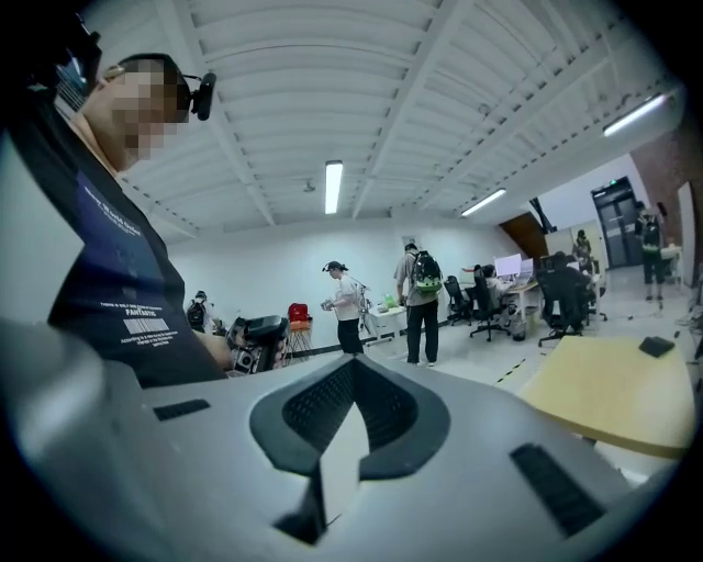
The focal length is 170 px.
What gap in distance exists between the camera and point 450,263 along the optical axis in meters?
3.908

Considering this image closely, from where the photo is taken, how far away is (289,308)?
308.5 centimetres

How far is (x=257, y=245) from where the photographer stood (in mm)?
3223

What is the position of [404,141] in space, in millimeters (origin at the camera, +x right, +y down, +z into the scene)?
(684, -1817, 1802)

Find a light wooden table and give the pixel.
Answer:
[599, 401]

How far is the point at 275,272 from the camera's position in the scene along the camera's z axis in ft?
10.563

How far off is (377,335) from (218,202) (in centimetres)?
401.1

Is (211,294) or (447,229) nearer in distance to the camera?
(211,294)

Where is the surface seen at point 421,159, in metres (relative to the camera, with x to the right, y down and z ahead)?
(1.068, -1.848, 2.194)

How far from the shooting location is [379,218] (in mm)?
3809

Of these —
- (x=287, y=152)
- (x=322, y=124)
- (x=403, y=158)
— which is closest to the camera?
(x=322, y=124)

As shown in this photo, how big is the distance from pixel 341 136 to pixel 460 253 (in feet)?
13.255

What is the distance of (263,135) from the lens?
1391 millimetres

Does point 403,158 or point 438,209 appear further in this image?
point 438,209

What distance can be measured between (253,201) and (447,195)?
419.5 centimetres

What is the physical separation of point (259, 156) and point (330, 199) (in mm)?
1139

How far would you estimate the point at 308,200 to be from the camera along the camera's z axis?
2.997 metres

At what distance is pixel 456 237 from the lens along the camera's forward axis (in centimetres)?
410.4
